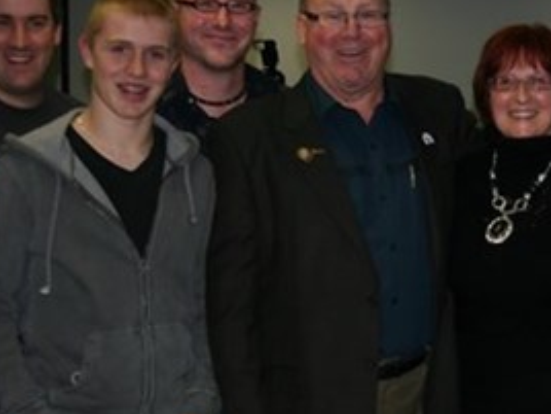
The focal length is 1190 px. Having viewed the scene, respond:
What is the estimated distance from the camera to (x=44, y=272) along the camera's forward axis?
228cm

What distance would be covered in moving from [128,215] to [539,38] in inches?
36.0

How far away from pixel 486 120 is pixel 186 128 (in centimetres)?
73

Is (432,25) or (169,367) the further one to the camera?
(432,25)

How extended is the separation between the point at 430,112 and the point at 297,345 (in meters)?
0.62

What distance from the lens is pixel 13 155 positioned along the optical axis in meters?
2.33

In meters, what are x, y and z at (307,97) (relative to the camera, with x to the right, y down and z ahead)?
(0.07, -0.23, 2.59)

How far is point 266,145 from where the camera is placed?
250cm

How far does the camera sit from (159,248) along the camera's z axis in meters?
2.32

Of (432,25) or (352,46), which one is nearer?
(352,46)

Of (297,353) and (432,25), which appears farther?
(432,25)

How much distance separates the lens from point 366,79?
2582 millimetres

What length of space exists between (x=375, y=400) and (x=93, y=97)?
0.84 m

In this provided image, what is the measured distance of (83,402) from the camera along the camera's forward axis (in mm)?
2291

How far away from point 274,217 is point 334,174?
6.1 inches

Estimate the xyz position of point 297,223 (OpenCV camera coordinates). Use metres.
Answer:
(0.04, 0.03, 2.47)

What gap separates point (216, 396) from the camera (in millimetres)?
2396

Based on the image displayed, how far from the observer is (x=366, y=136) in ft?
8.55

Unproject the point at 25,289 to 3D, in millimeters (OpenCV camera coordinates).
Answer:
(-465, 155, 2308)

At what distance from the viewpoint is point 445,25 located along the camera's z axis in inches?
352

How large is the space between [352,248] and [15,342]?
0.68 metres
